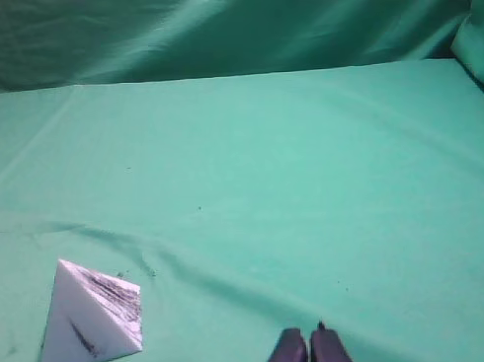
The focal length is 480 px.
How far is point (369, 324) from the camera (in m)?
0.32
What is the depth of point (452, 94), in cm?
58.2
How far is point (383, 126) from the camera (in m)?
0.52
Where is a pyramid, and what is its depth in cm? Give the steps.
Pixel: (94, 320)
Opposite edges: (48, 318), (141, 336)
Apparent size = sqrt((141 - 48)^2 + (336 - 318)^2) = 95 px
Physical size: about 6.6 cm
Distance = focal length * physical size / apparent size = 480 * 6.6 / 95 = 33.3 cm
